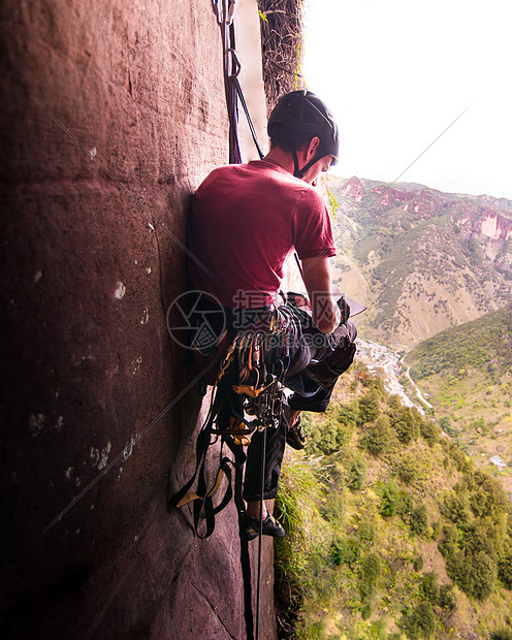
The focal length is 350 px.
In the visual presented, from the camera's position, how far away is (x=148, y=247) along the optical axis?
4.95ft

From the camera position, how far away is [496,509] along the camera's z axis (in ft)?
44.8

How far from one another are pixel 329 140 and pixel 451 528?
1367 cm

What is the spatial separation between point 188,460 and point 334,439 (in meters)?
8.44

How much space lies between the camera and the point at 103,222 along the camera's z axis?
46.1 inches

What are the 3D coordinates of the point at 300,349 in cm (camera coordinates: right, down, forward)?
(27, 18, 214)

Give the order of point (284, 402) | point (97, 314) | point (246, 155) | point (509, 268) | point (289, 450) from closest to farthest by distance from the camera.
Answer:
point (97, 314) < point (284, 402) < point (246, 155) < point (289, 450) < point (509, 268)

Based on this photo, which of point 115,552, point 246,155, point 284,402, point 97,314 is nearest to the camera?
point 97,314

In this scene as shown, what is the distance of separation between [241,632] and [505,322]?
4044cm

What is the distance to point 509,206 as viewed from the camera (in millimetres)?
62688

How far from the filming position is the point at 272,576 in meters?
4.12

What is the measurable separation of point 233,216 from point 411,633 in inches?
358

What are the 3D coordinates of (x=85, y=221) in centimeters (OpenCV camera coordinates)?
(-52, -30, 108)

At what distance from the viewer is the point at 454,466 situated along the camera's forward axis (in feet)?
49.0

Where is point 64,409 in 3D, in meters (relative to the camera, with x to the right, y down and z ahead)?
(-0.58, 0.27, 1.07)

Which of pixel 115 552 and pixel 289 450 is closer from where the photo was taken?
pixel 115 552

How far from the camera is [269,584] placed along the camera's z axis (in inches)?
158

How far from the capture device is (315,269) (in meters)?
1.72

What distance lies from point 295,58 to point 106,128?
5.08 metres

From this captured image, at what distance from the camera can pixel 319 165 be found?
7.02ft

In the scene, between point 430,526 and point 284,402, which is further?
point 430,526

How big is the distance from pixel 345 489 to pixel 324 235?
26.6 ft

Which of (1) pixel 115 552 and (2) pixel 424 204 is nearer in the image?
(1) pixel 115 552
